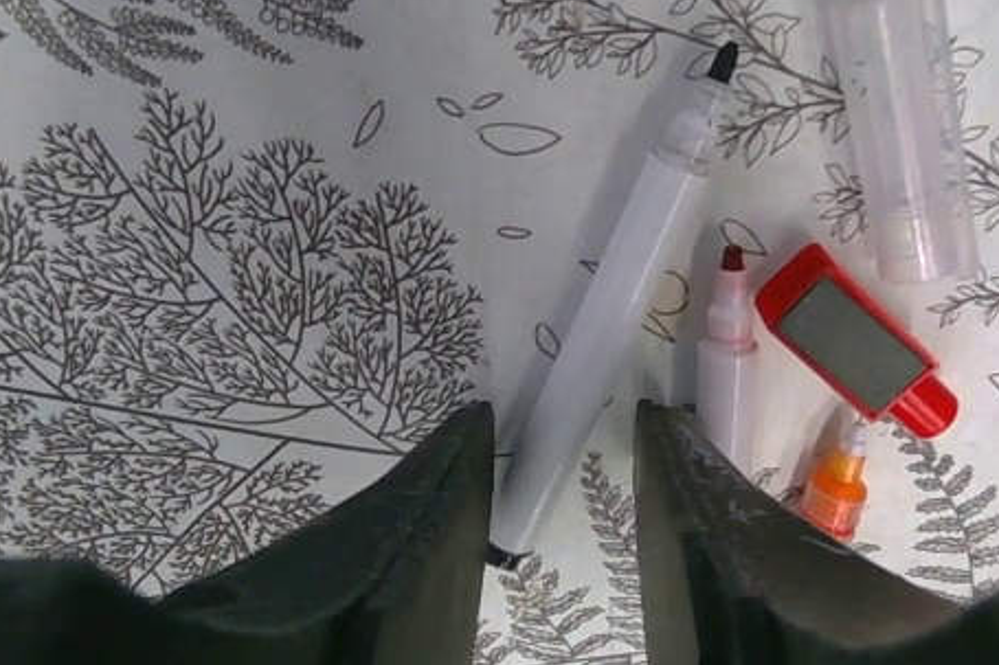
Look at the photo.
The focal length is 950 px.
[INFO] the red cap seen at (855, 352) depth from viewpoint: 5 inches
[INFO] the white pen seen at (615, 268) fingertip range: 1 inch
